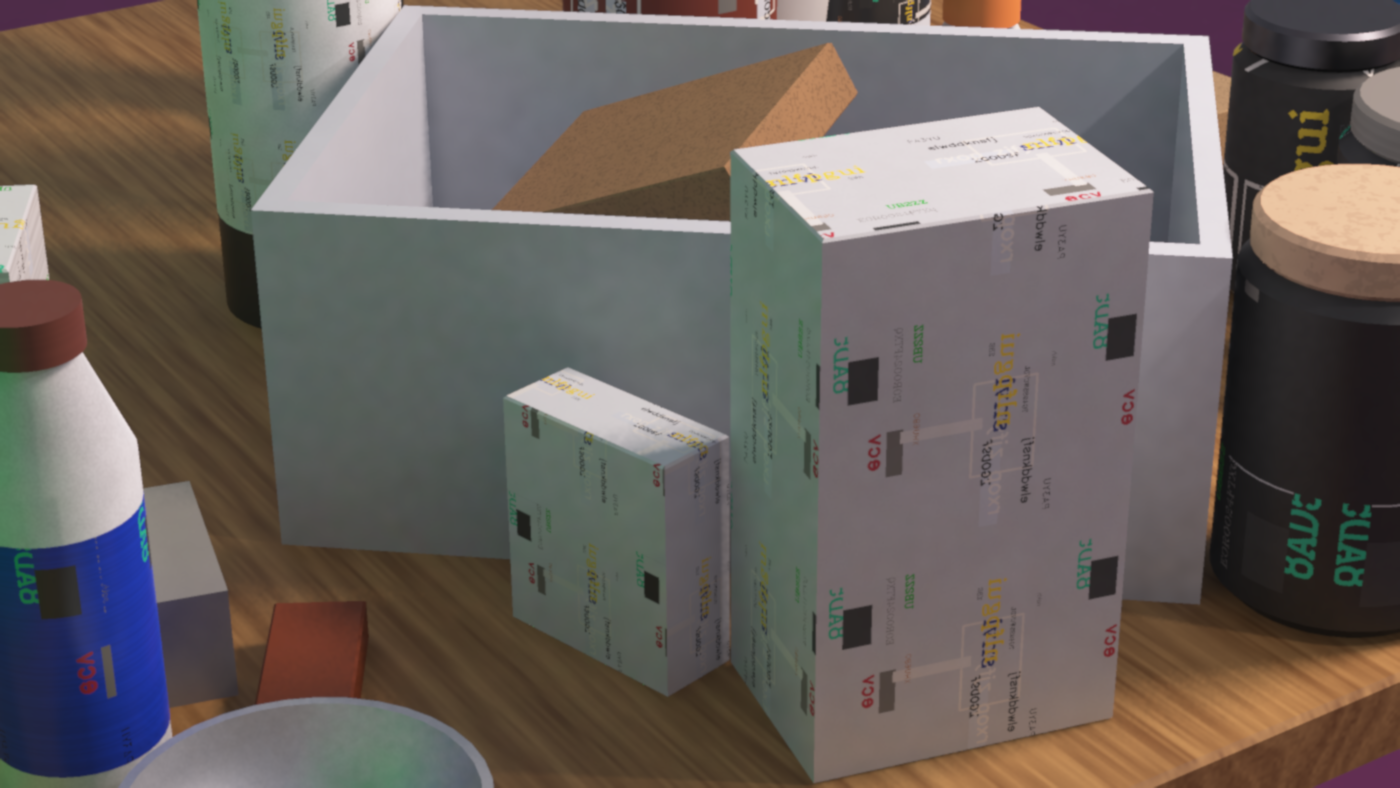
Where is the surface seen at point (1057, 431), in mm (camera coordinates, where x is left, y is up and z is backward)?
(-98, -10, -713)

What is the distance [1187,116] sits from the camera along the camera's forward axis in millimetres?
889

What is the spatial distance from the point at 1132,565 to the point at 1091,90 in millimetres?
211

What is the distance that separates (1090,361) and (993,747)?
0.12m

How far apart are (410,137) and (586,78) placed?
70 millimetres

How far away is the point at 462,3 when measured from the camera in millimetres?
1362

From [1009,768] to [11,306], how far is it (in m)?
0.31

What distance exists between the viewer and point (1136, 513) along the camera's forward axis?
81.2cm

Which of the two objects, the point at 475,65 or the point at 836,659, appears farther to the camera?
the point at 475,65

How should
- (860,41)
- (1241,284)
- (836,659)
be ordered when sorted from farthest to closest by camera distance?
1. (860,41)
2. (1241,284)
3. (836,659)

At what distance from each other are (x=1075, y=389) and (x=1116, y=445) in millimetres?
24

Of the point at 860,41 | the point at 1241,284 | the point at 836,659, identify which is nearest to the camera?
the point at 836,659

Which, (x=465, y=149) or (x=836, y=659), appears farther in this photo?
(x=465, y=149)

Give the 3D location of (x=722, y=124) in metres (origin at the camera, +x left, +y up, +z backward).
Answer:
(-0.007, 0.089, -0.861)

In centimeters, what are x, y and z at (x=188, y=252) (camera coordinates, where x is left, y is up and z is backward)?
(21.2, 5.9, -107.5)

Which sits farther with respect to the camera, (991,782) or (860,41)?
(860,41)

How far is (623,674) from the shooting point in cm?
78.9

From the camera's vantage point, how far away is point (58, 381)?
678 millimetres

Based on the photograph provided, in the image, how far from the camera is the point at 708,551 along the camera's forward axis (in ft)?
2.52

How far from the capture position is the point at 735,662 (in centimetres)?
78.9

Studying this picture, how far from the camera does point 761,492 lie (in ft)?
2.43

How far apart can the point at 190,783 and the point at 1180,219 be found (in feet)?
1.30

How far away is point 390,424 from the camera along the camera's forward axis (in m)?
0.83
